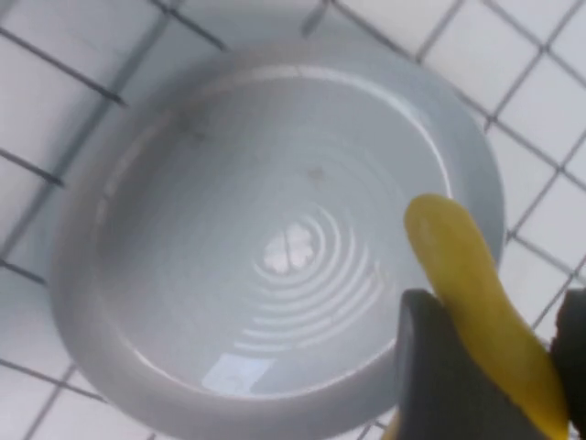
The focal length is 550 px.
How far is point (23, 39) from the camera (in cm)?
20.2
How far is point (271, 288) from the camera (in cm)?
24.4
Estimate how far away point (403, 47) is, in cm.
23.4
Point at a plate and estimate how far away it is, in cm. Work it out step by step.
Position in the image: (183, 228)
Endpoints: (138, 420), (401, 58)
Size in the image = √((401 - 138)² + (420 - 58)²) = 447 px
Real size ≈ 18.2 cm
Depth = focal length × real size / size in the image = 550 × 18.2 / 447 = 22.4 cm
